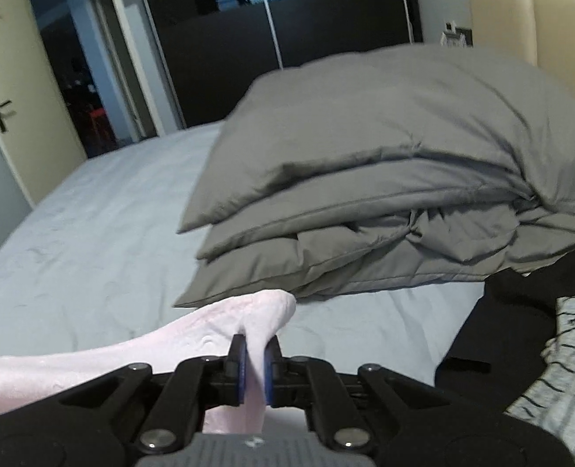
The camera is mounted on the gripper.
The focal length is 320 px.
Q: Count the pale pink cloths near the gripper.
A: There is one pale pink cloth near the gripper.
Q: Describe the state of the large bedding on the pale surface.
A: Folded in thick layers.
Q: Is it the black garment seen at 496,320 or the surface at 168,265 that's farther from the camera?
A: The surface at 168,265.
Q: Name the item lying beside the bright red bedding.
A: The bedding is grey, not red; a black cloth lies beside it.
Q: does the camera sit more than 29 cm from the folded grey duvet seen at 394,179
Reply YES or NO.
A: YES.
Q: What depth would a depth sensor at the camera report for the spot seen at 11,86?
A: 141.4 cm.
